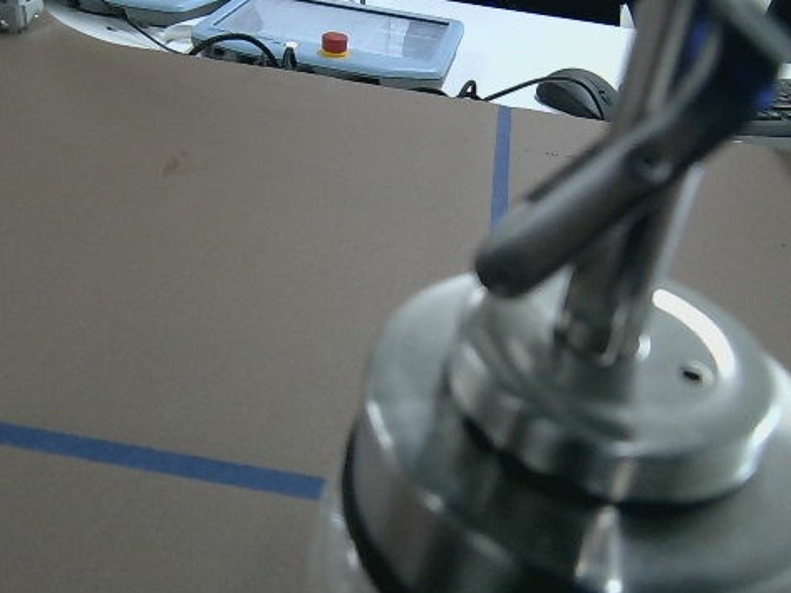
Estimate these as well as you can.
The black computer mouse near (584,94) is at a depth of 0.876m.
